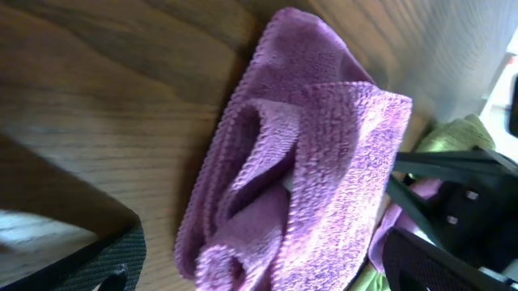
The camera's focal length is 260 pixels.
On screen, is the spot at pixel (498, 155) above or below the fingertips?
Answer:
above
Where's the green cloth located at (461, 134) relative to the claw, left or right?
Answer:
right
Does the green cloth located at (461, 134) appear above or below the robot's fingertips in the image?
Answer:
above
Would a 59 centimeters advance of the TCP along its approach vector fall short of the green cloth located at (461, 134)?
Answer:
no
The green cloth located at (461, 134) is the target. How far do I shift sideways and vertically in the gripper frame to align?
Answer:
26.6 centimeters to the right, 6.6 centimeters down
